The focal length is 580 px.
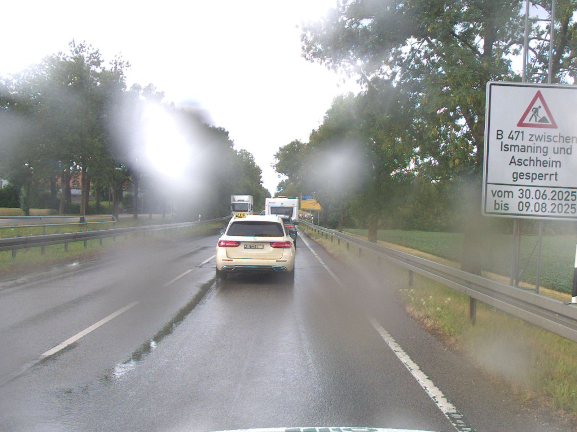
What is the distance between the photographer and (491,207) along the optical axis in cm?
1112

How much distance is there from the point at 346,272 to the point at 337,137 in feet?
61.5

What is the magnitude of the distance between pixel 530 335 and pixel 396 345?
2.01 meters

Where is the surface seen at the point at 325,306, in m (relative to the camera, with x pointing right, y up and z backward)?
(0.62, -1.44, -9.69)

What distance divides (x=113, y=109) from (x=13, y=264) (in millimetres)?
39703

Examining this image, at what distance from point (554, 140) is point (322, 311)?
5675 mm

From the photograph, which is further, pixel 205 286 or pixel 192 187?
pixel 192 187

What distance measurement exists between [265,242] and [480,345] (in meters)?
6.78

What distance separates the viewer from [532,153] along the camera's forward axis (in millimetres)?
11093

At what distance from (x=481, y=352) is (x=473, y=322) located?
5.55 ft

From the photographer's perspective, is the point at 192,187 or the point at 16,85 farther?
the point at 192,187

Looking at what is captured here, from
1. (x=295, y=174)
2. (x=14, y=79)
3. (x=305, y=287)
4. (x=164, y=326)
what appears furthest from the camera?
(x=295, y=174)

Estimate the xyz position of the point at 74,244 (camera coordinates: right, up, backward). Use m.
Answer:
(-8.79, -1.11, -24.07)

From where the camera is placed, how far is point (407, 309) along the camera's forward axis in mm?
9391

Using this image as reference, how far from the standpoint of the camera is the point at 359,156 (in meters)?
32.9

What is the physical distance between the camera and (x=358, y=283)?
42.4ft

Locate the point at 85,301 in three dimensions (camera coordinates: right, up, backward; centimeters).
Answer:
(-345, -140, -998)

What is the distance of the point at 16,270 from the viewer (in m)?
14.6

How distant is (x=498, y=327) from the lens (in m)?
7.67

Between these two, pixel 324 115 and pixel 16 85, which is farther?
pixel 16 85

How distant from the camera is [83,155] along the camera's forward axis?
43809mm

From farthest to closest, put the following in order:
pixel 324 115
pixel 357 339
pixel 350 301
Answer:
pixel 324 115 > pixel 350 301 > pixel 357 339

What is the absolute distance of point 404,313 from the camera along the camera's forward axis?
915cm
